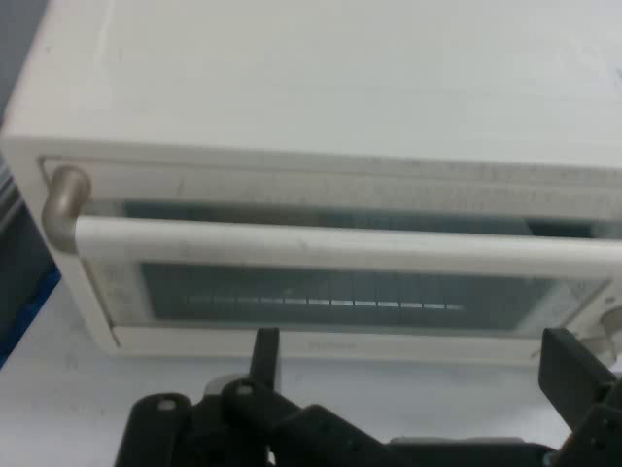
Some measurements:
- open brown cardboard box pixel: Not in frame.
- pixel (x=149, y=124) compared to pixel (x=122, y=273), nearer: Pixel (x=149, y=124).
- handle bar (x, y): (x=340, y=244)
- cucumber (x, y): Not in this picture.
